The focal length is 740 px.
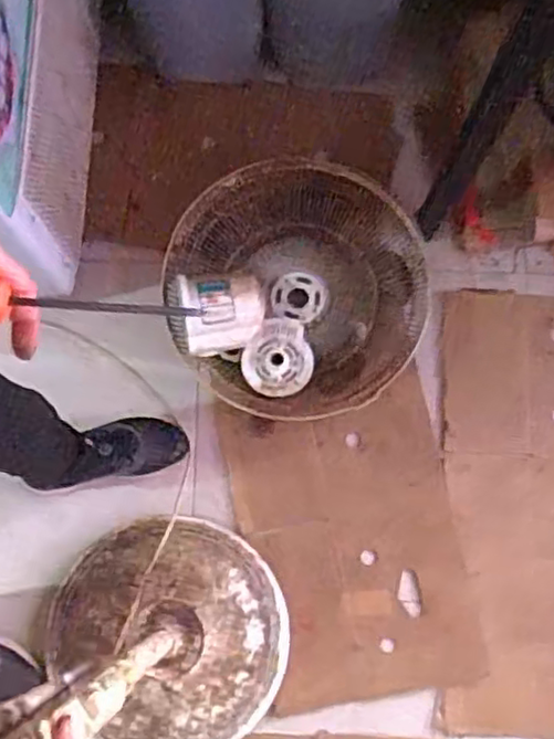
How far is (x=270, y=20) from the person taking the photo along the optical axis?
1.220 meters

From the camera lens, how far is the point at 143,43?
4.142ft

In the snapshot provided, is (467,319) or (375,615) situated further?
(467,319)

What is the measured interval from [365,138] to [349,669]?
0.917m

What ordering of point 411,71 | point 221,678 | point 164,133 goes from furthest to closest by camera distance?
point 164,133
point 411,71
point 221,678

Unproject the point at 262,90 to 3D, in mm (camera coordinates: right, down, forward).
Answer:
(-25, -491, 1319)

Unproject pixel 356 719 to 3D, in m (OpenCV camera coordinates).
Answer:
(0.127, 0.562, 1.151)

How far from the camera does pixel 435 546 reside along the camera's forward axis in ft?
3.977

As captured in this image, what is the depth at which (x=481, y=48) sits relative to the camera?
1.155 meters

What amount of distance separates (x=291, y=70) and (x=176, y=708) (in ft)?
3.494

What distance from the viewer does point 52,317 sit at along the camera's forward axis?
1274 mm

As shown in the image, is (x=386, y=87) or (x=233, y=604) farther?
(x=386, y=87)

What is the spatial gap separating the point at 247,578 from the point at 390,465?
306mm

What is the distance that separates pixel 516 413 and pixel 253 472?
0.463m

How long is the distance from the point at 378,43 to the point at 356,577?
2.873ft

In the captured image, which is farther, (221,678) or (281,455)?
(281,455)

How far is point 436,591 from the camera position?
119.0cm

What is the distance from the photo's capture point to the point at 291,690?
45.84 inches

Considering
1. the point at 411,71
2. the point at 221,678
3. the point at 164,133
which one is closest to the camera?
the point at 221,678

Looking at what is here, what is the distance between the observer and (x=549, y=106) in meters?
1.143

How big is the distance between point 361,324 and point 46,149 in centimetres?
56.7

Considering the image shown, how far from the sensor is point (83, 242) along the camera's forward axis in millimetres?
1287

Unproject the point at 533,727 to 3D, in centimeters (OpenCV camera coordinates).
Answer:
(40.7, 56.9, 113.2)
